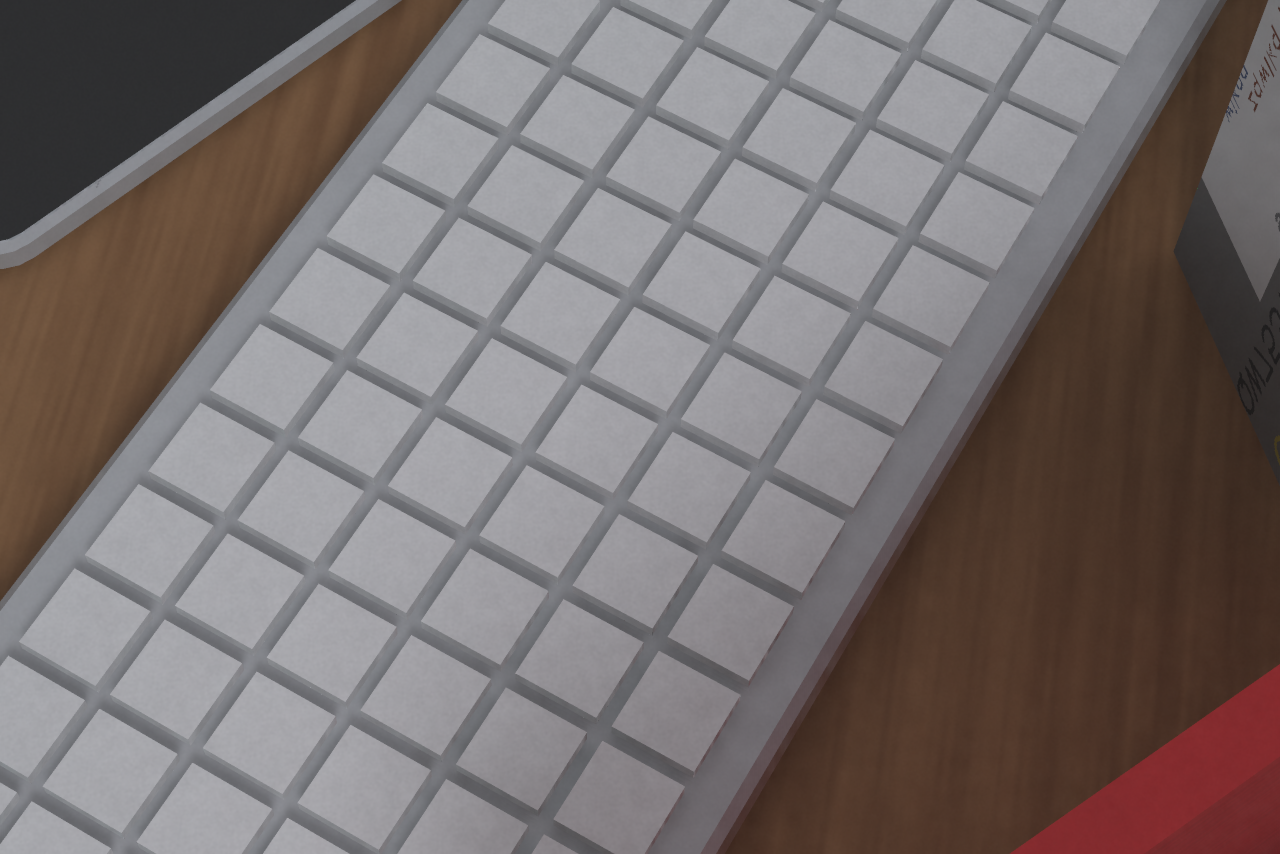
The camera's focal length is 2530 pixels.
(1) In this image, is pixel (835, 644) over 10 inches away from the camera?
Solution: Yep
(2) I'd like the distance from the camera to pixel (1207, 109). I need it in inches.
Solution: 20.0 inches
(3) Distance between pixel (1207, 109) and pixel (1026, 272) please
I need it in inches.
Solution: 2.5 inches
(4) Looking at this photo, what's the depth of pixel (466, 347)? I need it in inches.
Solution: 18.1 inches
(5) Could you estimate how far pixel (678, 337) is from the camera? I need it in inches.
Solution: 18.2 inches
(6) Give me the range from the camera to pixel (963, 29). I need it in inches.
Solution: 19.5 inches
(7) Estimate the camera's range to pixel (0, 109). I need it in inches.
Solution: 19.5 inches
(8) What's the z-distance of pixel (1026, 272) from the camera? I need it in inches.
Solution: 18.6 inches
